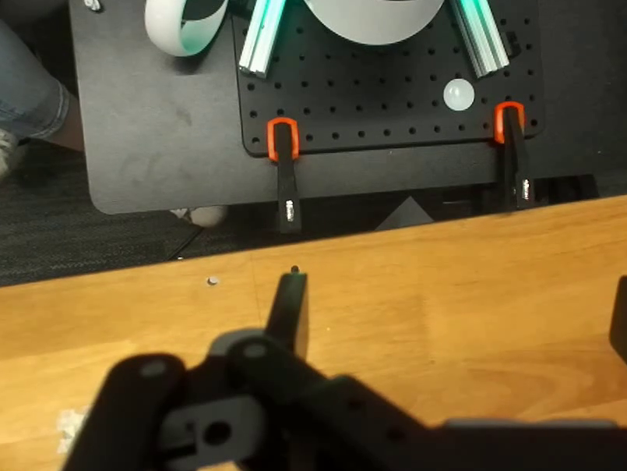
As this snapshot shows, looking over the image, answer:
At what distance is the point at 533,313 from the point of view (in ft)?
1.940

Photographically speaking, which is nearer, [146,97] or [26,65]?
[146,97]

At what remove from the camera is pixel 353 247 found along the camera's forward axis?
578 millimetres

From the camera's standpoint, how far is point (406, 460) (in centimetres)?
7.8

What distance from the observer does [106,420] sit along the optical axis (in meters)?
0.096

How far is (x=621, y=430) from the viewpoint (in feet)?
0.305

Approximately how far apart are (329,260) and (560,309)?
25.3cm

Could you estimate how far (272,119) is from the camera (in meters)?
0.560

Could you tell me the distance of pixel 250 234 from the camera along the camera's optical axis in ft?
4.317

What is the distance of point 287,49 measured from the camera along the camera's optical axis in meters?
0.561

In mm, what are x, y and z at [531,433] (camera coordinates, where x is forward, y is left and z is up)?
(93, -36, -33)

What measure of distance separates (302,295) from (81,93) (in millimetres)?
489

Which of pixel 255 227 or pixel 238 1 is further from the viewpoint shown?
pixel 255 227

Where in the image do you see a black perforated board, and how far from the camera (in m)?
(357, 117), 0.569 m

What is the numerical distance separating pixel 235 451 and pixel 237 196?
1.521 feet

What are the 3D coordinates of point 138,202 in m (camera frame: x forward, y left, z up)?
(0.563, 0.168, 0.032)

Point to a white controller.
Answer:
(167,10)

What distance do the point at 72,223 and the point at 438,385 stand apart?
0.979 m

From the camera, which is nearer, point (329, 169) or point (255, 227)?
point (329, 169)
